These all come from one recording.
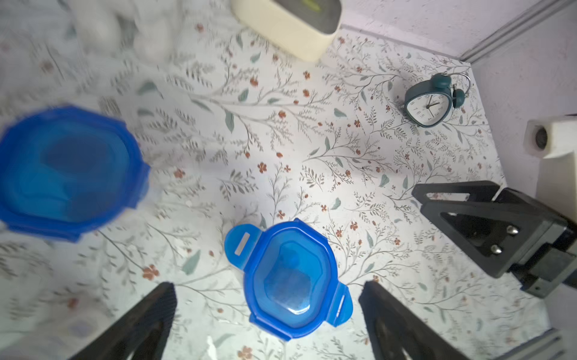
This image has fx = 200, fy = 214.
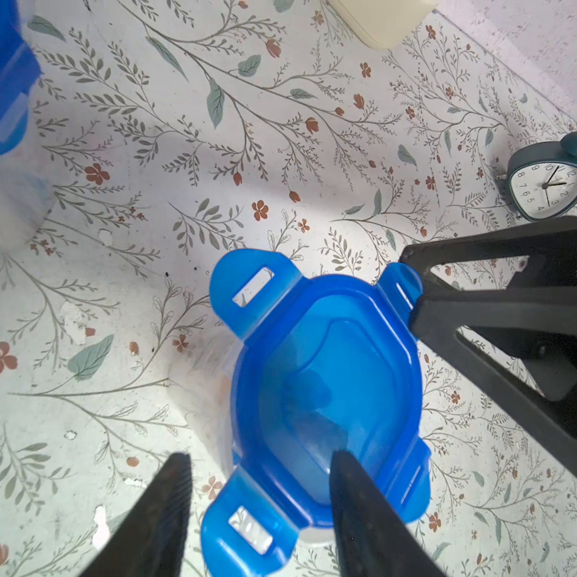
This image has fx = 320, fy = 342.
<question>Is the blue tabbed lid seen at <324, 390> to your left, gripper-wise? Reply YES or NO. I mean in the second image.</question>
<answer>NO.</answer>
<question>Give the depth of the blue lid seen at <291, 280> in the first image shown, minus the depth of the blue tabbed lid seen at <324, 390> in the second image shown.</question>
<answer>5.8 cm.</answer>
